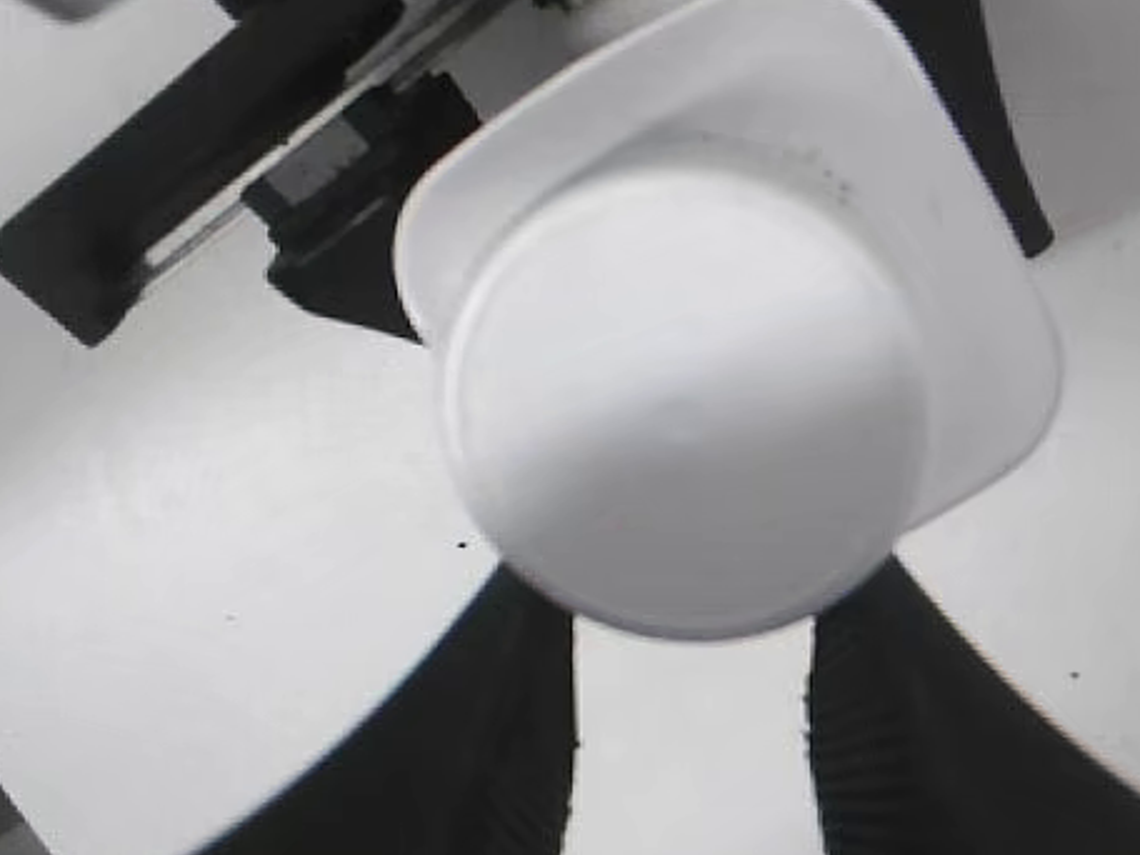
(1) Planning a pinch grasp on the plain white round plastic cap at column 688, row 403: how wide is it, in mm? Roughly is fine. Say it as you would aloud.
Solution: Thirty-nine millimetres.
